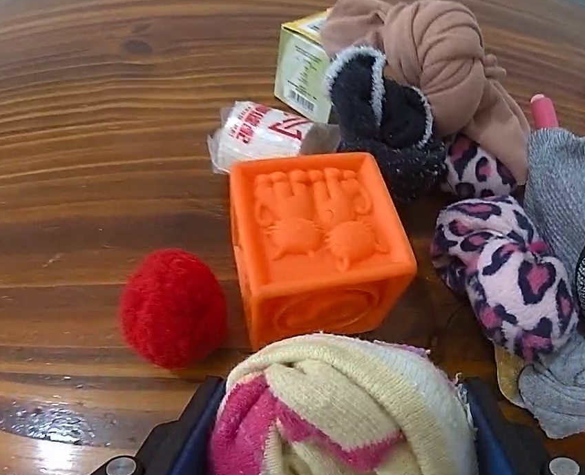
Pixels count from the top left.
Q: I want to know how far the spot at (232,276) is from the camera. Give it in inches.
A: 7.1 inches
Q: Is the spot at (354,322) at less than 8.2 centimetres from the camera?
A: No
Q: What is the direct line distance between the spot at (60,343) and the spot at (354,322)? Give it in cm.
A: 12.2 centimetres
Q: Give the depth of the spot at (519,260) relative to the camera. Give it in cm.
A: 12.9 centimetres
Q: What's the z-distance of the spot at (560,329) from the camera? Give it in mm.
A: 118 millimetres
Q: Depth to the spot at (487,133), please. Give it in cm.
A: 18.8 centimetres
